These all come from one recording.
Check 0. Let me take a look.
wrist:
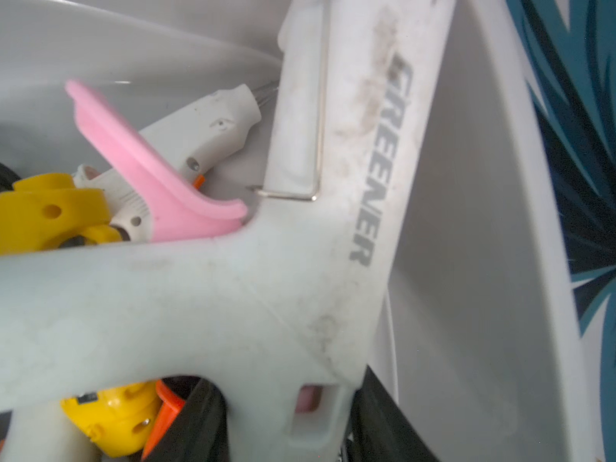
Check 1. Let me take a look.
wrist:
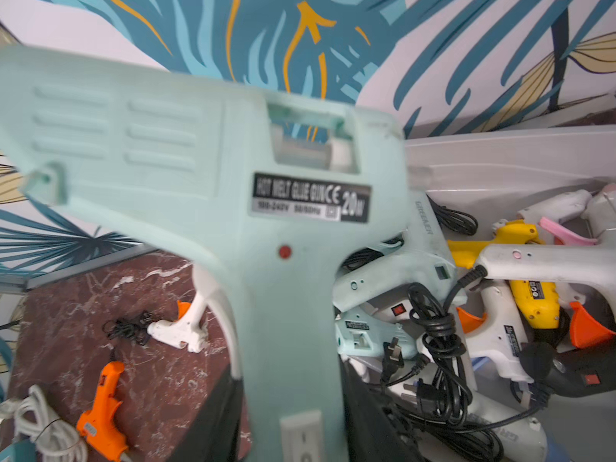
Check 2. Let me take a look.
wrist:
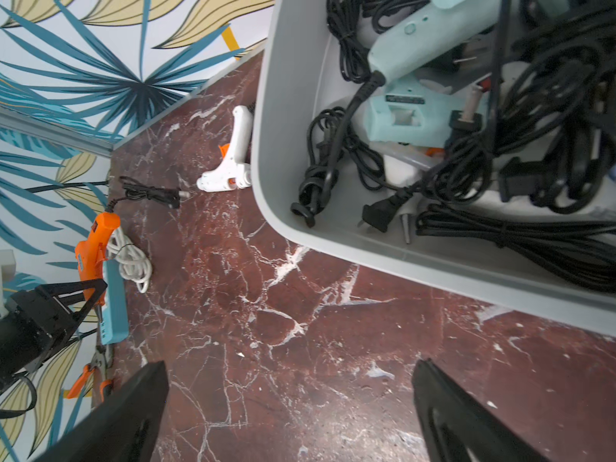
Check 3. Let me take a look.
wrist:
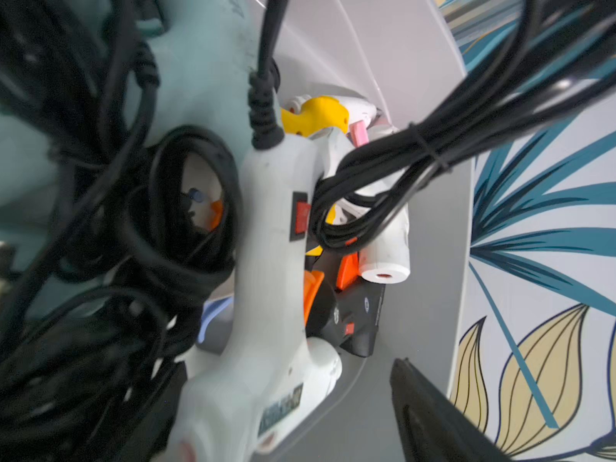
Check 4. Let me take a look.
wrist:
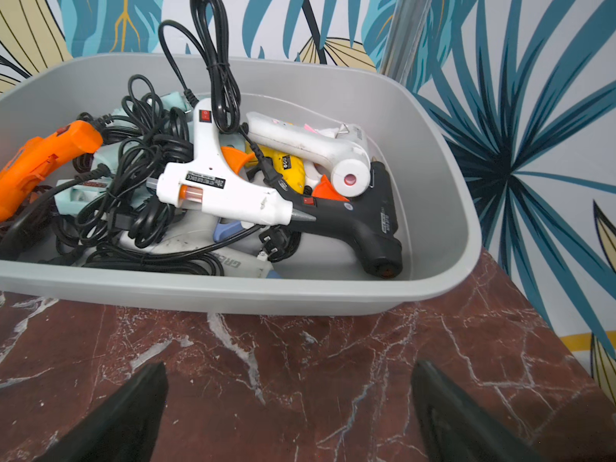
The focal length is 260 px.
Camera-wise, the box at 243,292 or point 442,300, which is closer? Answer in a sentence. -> Between the box at 243,292 and point 442,300, the one more in the foreground is the box at 243,292.
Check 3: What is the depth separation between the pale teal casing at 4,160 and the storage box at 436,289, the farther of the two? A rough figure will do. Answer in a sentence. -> Along the optical axis, the storage box at 436,289 is offset behind the pale teal casing at 4,160 by 20 centimetres.
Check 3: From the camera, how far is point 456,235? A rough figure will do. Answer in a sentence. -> Looking through the camera, point 456,235 is about 27 centimetres away.
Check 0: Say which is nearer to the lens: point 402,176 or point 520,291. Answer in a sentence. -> Of the two, point 402,176 and point 520,291, the one nearest the camera is point 402,176.
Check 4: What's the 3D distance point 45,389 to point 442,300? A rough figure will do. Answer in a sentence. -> As the crow flies, point 45,389 to point 442,300 is 35 centimetres.
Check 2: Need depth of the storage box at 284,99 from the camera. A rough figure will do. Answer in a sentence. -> Relative to the camera, the storage box at 284,99 sits at a depth of 26 centimetres.
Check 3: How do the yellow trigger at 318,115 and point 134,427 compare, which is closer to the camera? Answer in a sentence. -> The yellow trigger at 318,115 and point 134,427 differ in depth, and the closer of them is point 134,427.
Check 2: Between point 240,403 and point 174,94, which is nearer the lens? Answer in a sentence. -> Of point 174,94 and point 240,403, the one in front from the camera's view is point 240,403.
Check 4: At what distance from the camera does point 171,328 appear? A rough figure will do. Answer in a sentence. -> The camera sees point 171,328 at a depth of 22 centimetres.
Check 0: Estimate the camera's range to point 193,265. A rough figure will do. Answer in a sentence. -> Point 193,265 has a depth from the camera of 6 centimetres.
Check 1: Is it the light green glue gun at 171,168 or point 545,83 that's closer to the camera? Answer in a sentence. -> From the camera's viewpoint, the closer of the light green glue gun at 171,168 and point 545,83 is the light green glue gun at 171,168.
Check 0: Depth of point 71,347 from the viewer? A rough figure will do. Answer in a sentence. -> Relative to the camera, point 71,347 sits at a depth of 6 centimetres.
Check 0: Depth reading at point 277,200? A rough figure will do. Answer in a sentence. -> The distance from the camera to point 277,200 comes out to 7 centimetres.
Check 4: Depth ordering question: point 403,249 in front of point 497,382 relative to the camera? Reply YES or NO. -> NO
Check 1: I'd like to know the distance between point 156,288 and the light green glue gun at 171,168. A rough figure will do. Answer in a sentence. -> Measured point to point, point 156,288 and the light green glue gun at 171,168 are 49 centimetres apart.
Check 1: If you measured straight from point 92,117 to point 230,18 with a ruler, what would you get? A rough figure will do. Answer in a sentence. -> Measured in 3D, the distance from point 92,117 to point 230,18 is 21 centimetres.
